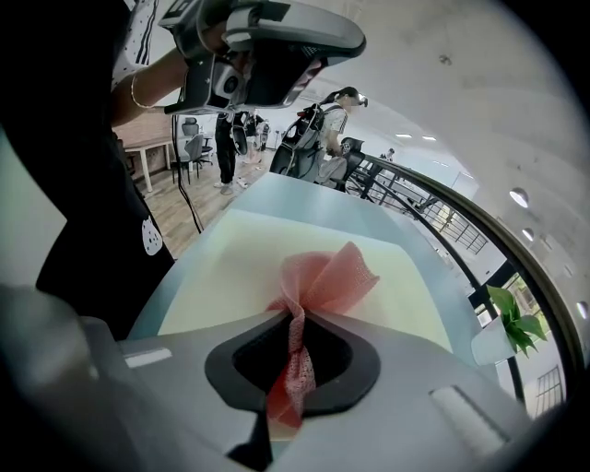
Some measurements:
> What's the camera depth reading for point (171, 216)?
135 centimeters
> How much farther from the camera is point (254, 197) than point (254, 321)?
31 centimeters
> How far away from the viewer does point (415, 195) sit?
312 centimeters
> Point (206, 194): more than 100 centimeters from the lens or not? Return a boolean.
True
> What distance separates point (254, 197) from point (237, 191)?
204 centimeters
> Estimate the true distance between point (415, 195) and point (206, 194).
495 centimeters
